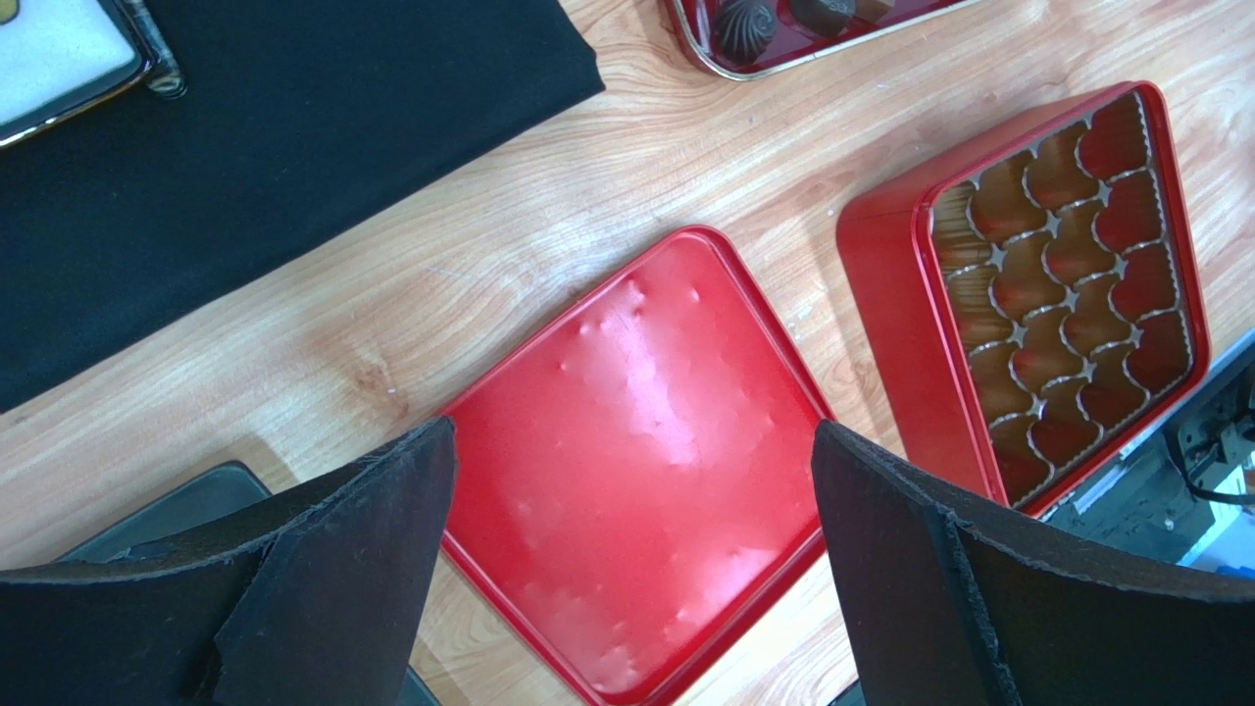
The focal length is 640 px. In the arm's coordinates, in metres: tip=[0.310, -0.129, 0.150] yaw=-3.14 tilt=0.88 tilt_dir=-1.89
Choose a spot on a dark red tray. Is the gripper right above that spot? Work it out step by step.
Dark red tray: at (633, 537)
Where the gripper would land: (521, 386)
Offset right in the image: about 0.056 m
Offset up in the image: about -0.075 m
Image right, in the arm's axes = (cos(yaw), sin(yaw)) = (cos(-3.14), sin(-3.14)) = (-1.000, -0.002)
Image up, in the arm's axes = (-sin(yaw), cos(yaw)) = (0.002, -1.000)
Move = offset right * image right + offset up * image up = 0.056 * (-1.000, -0.002) + (-0.075) * (0.002, -1.000) = (-0.056, 0.075) m
New position = tip + move = (0.310, -0.129) + (-0.056, 0.075) = (0.254, -0.054) m
Distance to move = sqrt((-0.056)^2 + 0.075^2) = 0.094 m
Lined up (within 0.02 m)? 0.094 >= 0.02, so no
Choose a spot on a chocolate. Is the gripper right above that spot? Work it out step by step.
Chocolate: at (751, 40)
Where the gripper would land: (521, 386)
Offset right in the image: about 0.102 m
Offset up in the image: about 0.159 m
Image right, in the arm's axes = (cos(yaw), sin(yaw)) = (cos(-3.14), sin(-3.14)) = (-1.000, -0.002)
Image up, in the arm's axes = (-sin(yaw), cos(yaw)) = (0.002, -1.000)
Move = offset right * image right + offset up * image up = 0.102 * (-1.000, -0.002) + 0.159 * (0.002, -1.000) = (-0.102, -0.159) m
New position = tip + move = (0.310, -0.129) + (-0.102, -0.159) = (0.208, -0.288) m
Distance to move = sqrt((-0.102)^2 + (-0.159)^2) = 0.189 m
Lined up (within 0.02 m)? 0.189 >= 0.02, so no
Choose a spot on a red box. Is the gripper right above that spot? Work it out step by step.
Red box: at (1017, 246)
Where the gripper would land: (521, 386)
Offset right in the image: about 0.254 m
Offset up in the image: about 0.071 m
Image right, in the arm's axes = (cos(yaw), sin(yaw)) = (cos(-3.14), sin(-3.14)) = (-1.000, -0.002)
Image up, in the arm's axes = (-sin(yaw), cos(yaw)) = (0.002, -1.000)
Move = offset right * image right + offset up * image up = 0.254 * (-1.000, -0.002) + 0.071 * (0.002, -1.000) = (-0.254, -0.072) m
New position = tip + move = (0.310, -0.129) + (-0.254, -0.072) = (0.056, -0.201) m
Distance to move = sqrt((-0.254)^2 + (-0.072)^2) = 0.264 m
Lined up (within 0.02 m)? 0.264 >= 0.02, so no
